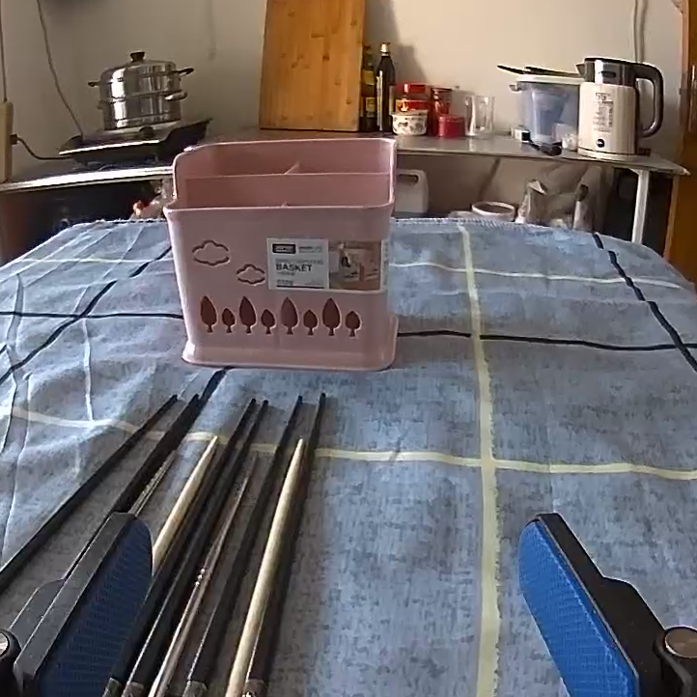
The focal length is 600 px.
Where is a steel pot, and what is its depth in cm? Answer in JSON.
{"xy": [138, 94], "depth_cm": 144.6}
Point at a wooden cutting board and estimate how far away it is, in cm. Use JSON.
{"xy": [310, 76], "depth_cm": 159.9}
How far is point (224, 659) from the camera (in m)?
0.20
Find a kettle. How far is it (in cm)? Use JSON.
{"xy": [610, 98], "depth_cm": 112.5}
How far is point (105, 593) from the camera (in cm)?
8.8
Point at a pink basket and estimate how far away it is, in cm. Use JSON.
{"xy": [277, 229], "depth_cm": 35.7}
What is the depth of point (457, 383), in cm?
35.9
